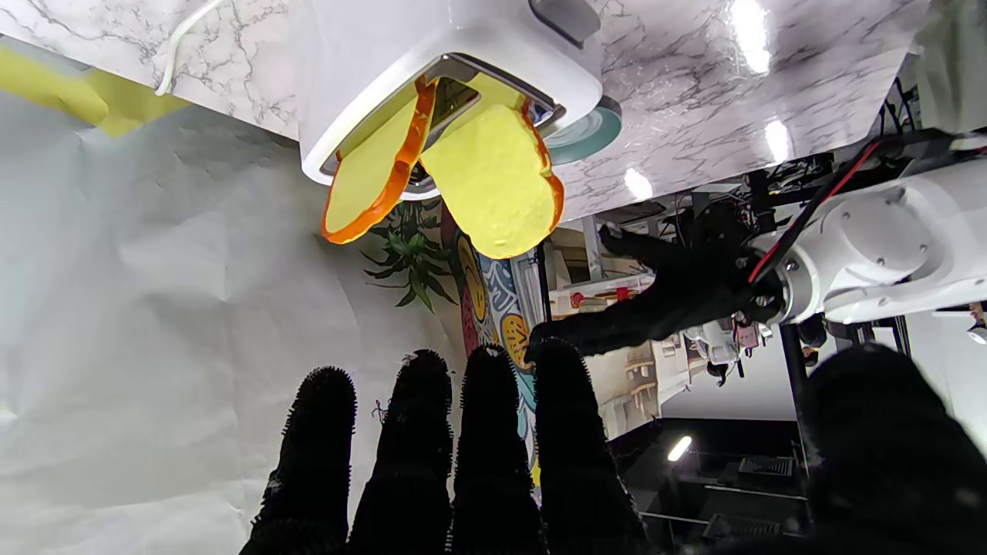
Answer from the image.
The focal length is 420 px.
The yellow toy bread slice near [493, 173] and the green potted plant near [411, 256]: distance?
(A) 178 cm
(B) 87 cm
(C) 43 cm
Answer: (B)
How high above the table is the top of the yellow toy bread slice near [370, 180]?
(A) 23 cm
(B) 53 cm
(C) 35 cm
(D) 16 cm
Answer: (A)
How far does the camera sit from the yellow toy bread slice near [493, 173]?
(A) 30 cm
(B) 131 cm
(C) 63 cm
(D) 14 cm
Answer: (A)
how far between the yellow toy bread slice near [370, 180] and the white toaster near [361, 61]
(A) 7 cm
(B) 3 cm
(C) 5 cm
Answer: (A)
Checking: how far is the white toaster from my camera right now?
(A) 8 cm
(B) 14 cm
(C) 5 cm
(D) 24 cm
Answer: (D)
